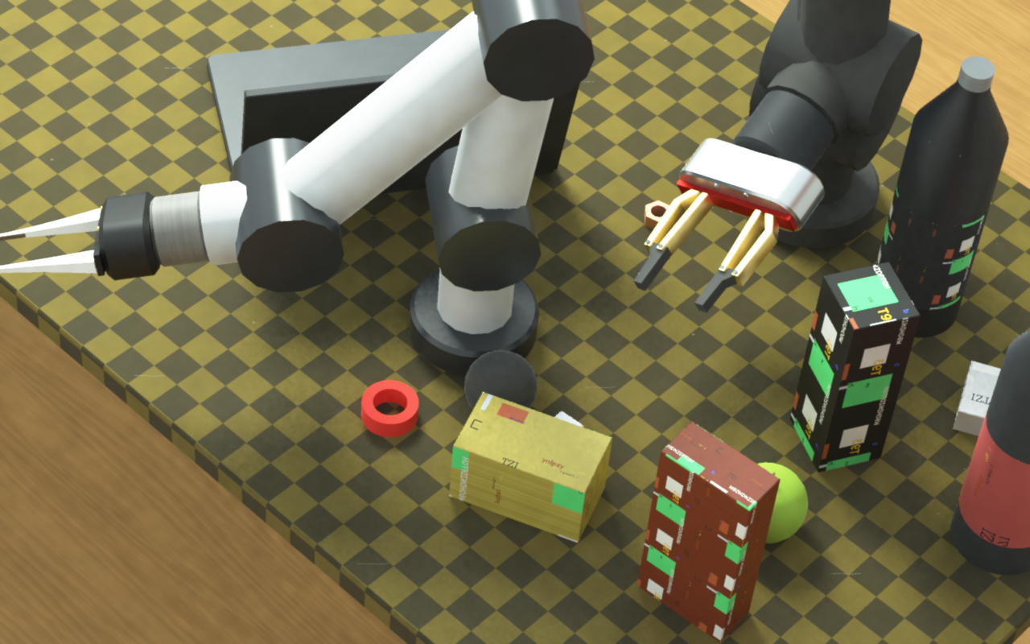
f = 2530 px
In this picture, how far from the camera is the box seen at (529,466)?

7.2 ft

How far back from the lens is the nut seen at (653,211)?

8.3 ft

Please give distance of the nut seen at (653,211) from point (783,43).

0.8 ft

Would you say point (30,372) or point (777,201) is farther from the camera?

Point (30,372)

